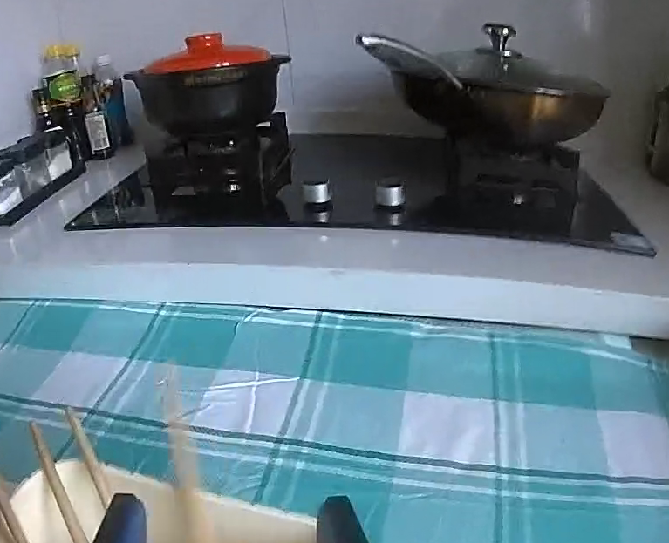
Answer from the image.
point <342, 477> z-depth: 0.369m
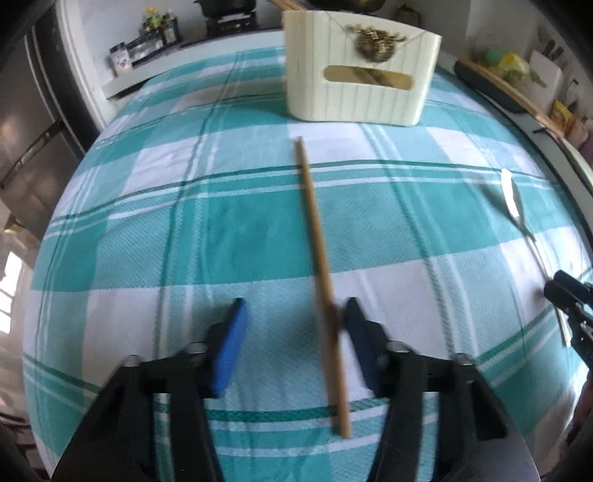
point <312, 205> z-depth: 0.159m
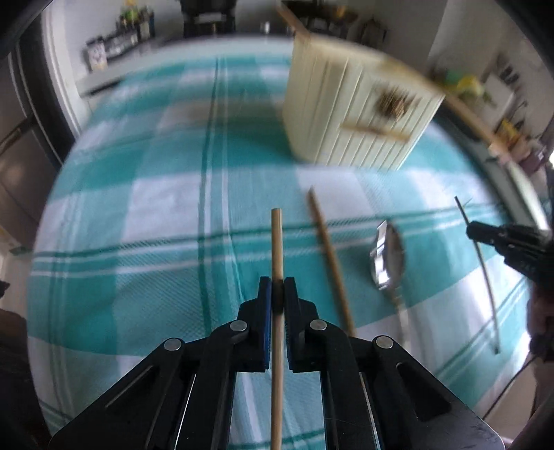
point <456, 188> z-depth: 0.269m
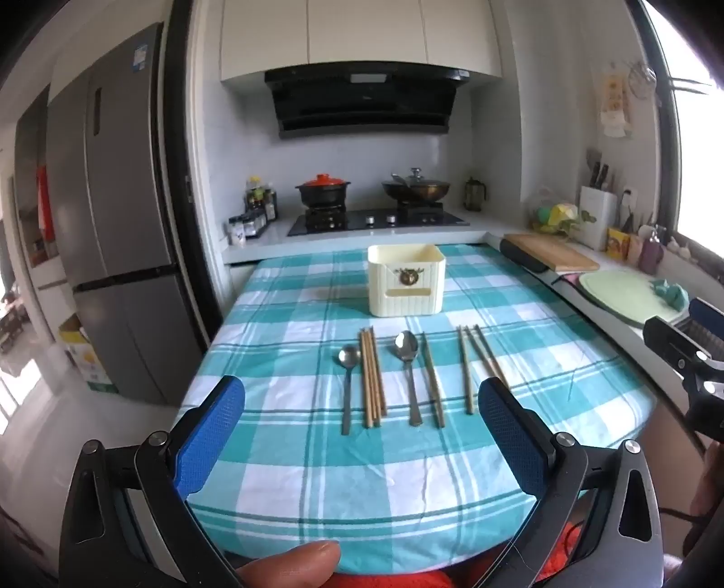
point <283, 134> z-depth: 1.190m
